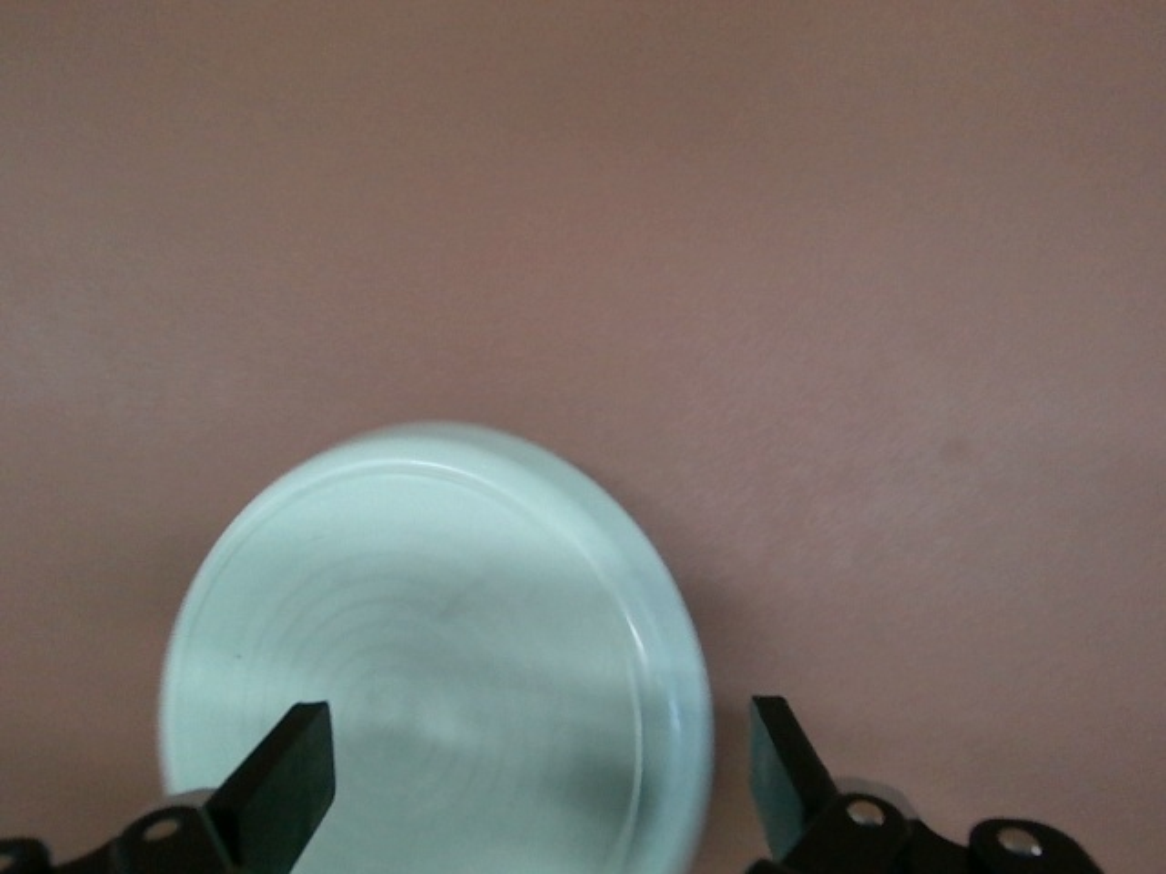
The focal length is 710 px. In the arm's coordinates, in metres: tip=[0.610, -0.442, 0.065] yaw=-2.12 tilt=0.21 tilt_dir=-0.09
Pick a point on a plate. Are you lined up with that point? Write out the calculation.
Plate: pixel (434, 581)
Where the gripper would land: (569, 669)
Error right in the picture: about -0.042 m
Error up in the picture: about 0.026 m
Picture right, in the arm's axes = (cos(yaw), sin(yaw)) = (cos(-2.12), sin(-2.12)) = (-0.522, -0.853)
Picture up, in the arm's axes = (-sin(yaw), cos(yaw)) = (0.853, -0.522)
Move = error right * picture right + error up * picture up = -0.042 * (-0.522, -0.853) + 0.026 * (0.853, -0.522) = (0.044, 0.022) m
Goal = tip + move = (0.610, -0.442) + (0.044, 0.022) = (0.654, -0.420) m
Distance to move = sqrt(0.044^2 + 0.022^2) = 0.049 m
Lined up (within 0.02 m)? 0.049 >= 0.02, so no
